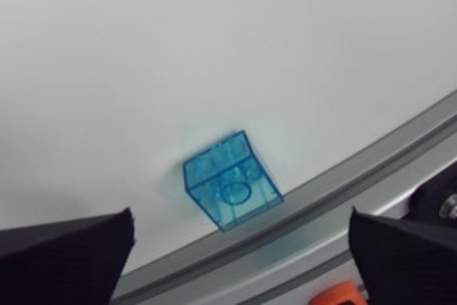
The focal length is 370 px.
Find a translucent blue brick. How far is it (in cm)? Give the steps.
Location: (233, 179)
Endpoints: (195, 202), (262, 163)
Apparent span = √((262 − 195)² + (202 − 163)²) = 78 px
True span ≈ 3.4 cm
Distance from the camera = focal length × true span / apparent span = 370 × 3.4 / 78 = 16.1 cm
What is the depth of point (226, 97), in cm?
15.3
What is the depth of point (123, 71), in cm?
13.8
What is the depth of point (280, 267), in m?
0.16
